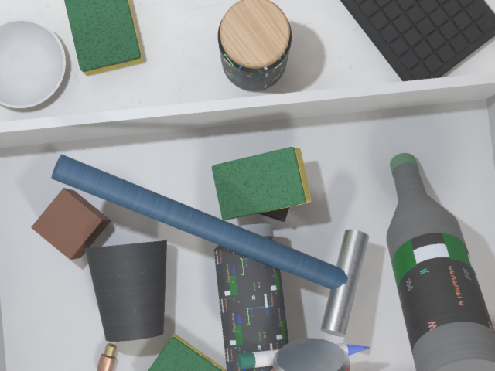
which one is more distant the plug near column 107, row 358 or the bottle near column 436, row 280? plug
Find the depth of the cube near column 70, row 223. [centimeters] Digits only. 88.5
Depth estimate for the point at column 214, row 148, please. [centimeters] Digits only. 94.5
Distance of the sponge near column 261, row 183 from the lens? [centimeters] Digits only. 85.3
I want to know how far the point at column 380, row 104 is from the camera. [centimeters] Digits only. 90.7
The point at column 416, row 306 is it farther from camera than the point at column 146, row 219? No
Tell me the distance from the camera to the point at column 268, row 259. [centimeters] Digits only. 82.1
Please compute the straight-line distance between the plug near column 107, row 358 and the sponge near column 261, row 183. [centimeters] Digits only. 26.6
